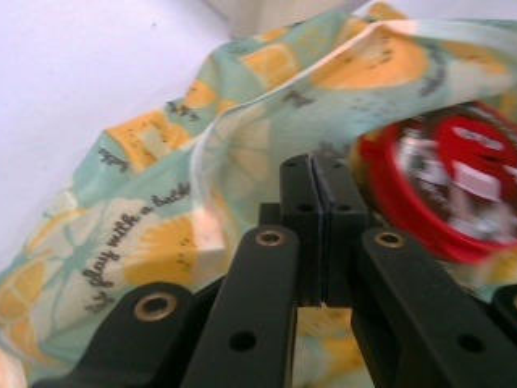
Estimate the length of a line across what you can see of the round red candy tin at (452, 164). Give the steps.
True size ≈ 5.3 cm
Edge pixels: (432, 112), (487, 255)
Size in pixels = √((487 − 432)² + (255 − 112)²) = 153 px
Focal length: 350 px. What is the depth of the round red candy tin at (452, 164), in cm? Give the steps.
Depth = focal length × true size ÷ size in pixels = 350 × 5.3 ÷ 153 = 12.1 cm
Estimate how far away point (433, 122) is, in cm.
12.5
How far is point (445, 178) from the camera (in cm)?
11.5
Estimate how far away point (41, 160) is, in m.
0.167
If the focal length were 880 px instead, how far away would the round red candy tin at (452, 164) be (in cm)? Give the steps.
Depth = focal length × true size ÷ size in pixels = 880 × 5.3 ÷ 153 = 30.5 cm
